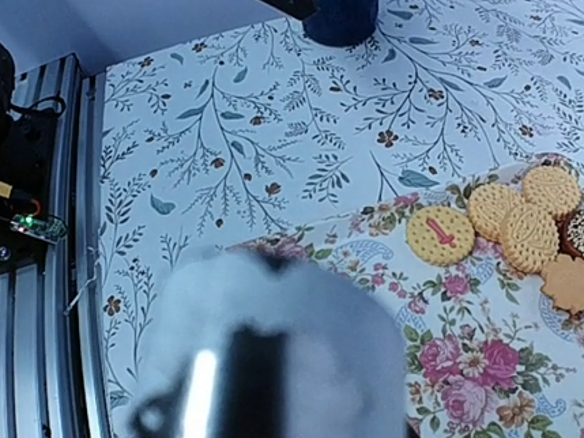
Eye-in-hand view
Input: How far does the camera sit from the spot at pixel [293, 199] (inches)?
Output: Maybe 14 in.
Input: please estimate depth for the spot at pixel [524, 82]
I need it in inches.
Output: It's about 16 in away.
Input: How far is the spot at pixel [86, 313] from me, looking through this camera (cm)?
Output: About 32 cm from the camera.
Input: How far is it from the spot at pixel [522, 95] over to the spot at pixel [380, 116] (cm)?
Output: approx 14 cm
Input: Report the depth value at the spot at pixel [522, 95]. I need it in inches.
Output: Somewhere near 15 in.
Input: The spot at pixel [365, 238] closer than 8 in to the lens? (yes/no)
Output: no
